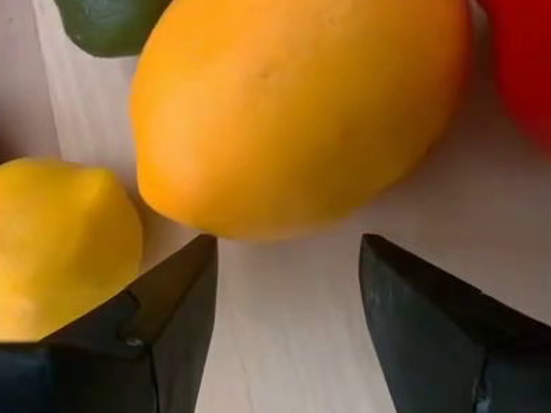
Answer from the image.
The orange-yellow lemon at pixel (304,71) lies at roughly 7 cm from the camera.
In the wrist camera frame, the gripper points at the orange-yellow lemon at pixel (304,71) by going up.
